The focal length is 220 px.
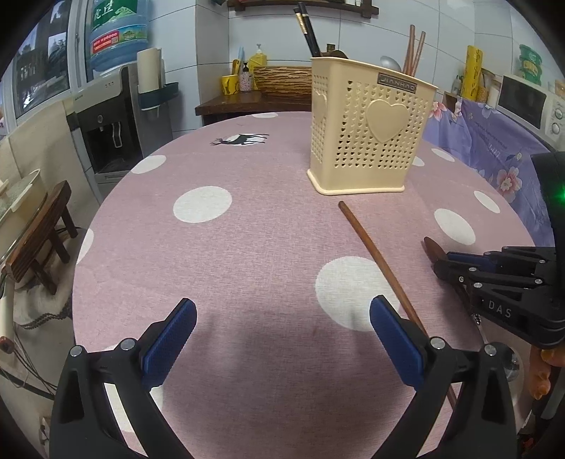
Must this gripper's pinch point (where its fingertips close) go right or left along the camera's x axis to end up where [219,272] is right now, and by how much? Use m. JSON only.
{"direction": "left", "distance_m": 0.053}

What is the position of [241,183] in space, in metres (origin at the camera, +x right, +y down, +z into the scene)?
(-0.054, -0.068, 0.268)

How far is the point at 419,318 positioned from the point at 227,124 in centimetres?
52.7

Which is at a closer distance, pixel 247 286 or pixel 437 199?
pixel 247 286

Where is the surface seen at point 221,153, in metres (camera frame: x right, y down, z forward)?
(-0.104, -0.142, 0.340)

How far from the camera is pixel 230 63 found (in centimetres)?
88.8

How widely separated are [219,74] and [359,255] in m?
1.122

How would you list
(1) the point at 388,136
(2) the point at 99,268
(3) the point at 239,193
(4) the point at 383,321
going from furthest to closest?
(3) the point at 239,193, (1) the point at 388,136, (2) the point at 99,268, (4) the point at 383,321

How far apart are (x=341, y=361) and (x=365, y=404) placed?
0.120ft

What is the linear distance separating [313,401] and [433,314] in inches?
4.70

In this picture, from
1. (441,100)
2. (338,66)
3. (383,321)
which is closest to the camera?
(383,321)

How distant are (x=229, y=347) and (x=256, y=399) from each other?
0.134 feet

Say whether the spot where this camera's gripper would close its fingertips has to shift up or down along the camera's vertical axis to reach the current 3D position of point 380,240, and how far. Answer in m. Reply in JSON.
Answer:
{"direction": "up", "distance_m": 0.031}

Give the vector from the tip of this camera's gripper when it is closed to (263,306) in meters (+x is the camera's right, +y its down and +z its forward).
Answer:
(-0.014, 0.016, 0.022)

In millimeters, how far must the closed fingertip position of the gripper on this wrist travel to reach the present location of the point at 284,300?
28

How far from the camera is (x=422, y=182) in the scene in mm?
296

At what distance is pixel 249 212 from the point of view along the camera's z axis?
0.227m

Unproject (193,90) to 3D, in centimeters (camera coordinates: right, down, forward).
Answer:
(-38.0, -62.0, 70.4)

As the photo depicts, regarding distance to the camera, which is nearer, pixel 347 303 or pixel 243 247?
pixel 347 303

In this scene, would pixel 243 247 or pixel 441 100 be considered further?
pixel 441 100

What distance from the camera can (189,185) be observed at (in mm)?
267

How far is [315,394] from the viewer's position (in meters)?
0.107

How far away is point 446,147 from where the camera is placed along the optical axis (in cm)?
62.6

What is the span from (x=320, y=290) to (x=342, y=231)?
0.074 m

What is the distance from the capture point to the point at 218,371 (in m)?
0.116

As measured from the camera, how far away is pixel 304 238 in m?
0.201

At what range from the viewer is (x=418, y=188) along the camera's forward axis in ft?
0.921
